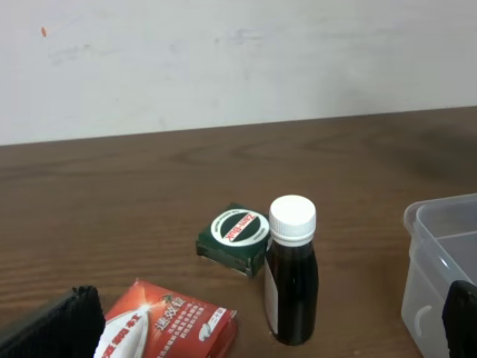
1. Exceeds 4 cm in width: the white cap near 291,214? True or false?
False
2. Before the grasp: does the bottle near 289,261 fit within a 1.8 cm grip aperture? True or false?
False
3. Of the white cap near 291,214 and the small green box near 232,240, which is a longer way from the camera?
The small green box is farther.
